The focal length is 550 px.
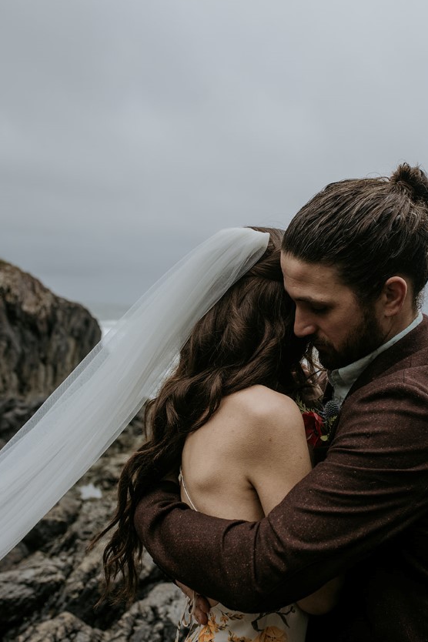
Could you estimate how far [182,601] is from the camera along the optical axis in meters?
4.45

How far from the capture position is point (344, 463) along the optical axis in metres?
1.72

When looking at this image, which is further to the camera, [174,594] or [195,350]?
[174,594]

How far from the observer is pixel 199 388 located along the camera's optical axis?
2.33m

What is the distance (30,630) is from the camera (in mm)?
3886

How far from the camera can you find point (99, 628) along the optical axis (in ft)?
14.2

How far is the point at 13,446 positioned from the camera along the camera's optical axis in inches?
108

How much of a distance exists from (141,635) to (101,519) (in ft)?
8.55

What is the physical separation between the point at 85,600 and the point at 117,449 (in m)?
7.22

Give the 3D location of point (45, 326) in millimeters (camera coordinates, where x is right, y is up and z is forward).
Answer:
(-5075, -180, 16895)

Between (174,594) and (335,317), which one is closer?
(335,317)

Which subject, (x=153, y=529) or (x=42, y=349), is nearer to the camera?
(x=153, y=529)

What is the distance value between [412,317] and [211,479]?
1044mm

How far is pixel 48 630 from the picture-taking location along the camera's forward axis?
376cm

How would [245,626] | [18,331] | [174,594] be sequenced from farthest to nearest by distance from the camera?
[18,331] > [174,594] > [245,626]

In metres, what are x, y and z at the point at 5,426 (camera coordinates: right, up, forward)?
(-4.08, -2.07, 10.97)

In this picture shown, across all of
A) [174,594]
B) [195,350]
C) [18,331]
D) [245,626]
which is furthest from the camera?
[18,331]

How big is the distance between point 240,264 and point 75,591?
3371 mm

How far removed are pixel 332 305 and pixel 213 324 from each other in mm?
586

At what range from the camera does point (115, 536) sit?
2752 millimetres

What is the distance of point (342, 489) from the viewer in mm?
1678

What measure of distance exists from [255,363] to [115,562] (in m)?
1.33

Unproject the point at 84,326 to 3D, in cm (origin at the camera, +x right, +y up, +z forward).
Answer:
(-445, -18, 1917)
